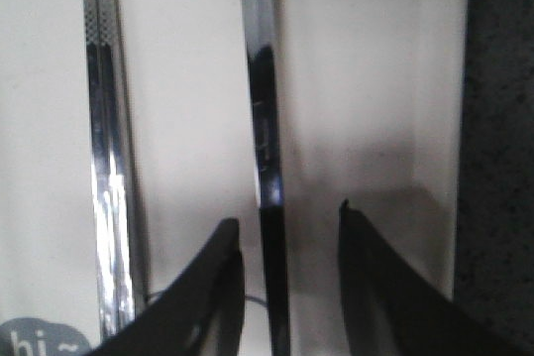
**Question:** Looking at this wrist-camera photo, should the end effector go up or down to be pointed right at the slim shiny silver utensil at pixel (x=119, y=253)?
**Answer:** down

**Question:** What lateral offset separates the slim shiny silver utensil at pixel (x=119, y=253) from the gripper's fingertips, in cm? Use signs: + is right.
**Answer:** -5.0

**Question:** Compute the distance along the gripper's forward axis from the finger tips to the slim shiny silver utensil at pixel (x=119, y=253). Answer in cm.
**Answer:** 1.9

